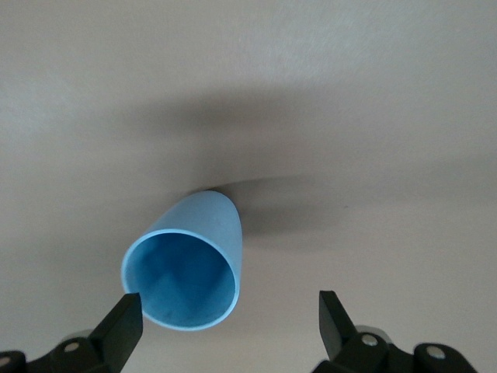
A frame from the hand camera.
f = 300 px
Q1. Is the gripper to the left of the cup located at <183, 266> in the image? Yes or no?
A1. No

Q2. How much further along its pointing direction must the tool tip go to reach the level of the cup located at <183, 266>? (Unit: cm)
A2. The cup located at <183, 266> is 9.2 centimeters ahead.

